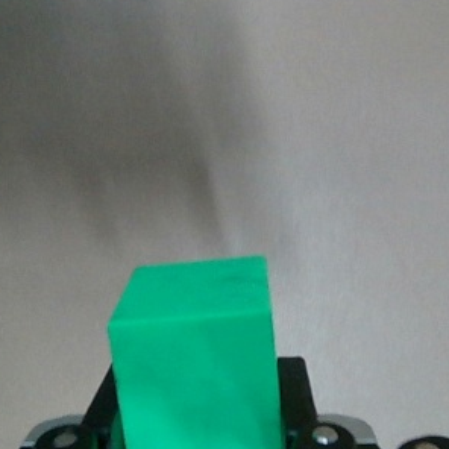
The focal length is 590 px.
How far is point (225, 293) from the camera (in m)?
0.139
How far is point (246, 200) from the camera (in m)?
0.245
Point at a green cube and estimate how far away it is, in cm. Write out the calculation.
Location: (191, 334)
Endpoints: (113, 368), (275, 353)
Size in the image = √((275 - 113)² + (368 - 353)²) = 163 px
True size ≈ 3.5 cm
Distance = focal length · true size / size in the image = 590 · 3.5 / 163 = 12.7 cm
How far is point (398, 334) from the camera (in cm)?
25.5
